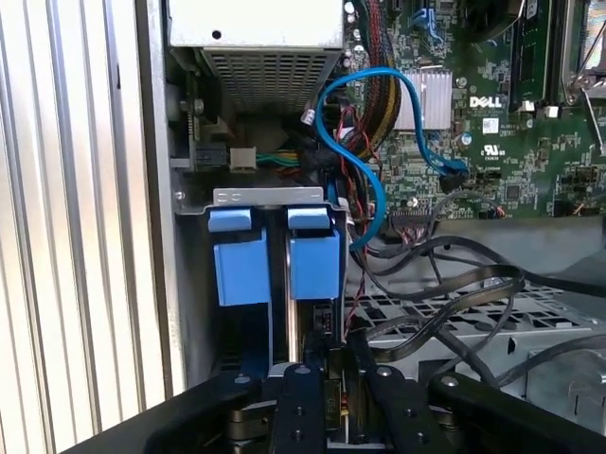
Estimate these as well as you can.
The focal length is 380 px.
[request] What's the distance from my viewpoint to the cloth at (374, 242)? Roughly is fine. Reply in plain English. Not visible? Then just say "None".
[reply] None
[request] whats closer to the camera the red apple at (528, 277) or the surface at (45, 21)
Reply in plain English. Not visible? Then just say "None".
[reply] None
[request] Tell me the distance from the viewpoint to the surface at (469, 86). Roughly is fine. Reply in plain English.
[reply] Approximately 11 in.
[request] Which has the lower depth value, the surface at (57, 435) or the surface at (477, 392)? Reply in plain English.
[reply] The nearer one is the surface at (477, 392).
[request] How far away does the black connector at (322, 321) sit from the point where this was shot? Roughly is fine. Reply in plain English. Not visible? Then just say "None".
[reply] It's 7 in away.
